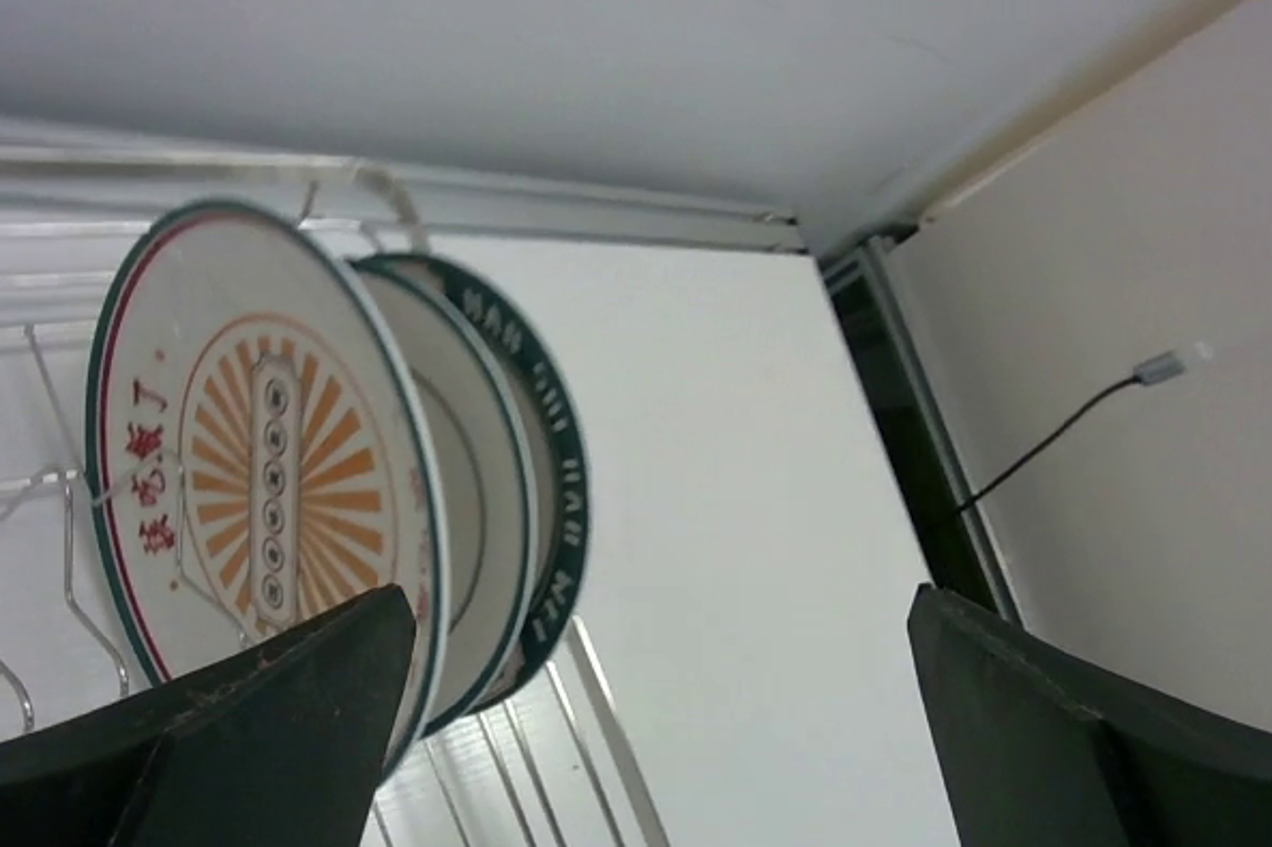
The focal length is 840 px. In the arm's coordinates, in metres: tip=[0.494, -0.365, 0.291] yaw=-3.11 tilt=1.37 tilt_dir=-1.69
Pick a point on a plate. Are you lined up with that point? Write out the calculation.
Plate: pixel (464, 393)
Going straight down, the gripper lands at: (273, 779)
Error right in the picture ~ 0.003 m
Error up in the picture ~ 0.108 m
Picture right, in the arm's axes = (cos(yaw), sin(yaw)) = (cos(-3.11), sin(-3.11)) = (-1.000, -0.032)
Picture up, in the arm's axes = (-sin(yaw), cos(yaw)) = (0.032, -1.000)
Move = error right * picture right + error up * picture up = 0.003 * (-1.000, -0.032) + 0.108 * (0.032, -1.000) = (0.000, -0.108) m
Target = tip + move = (0.494, -0.365) + (0.000, -0.108) = (0.494, -0.473) m
Length of the move = sqrt(0.000**2 + (-0.108)**2) = 0.108 m
Lined up (within 0.02 m)? 0.108 >= 0.02, so no
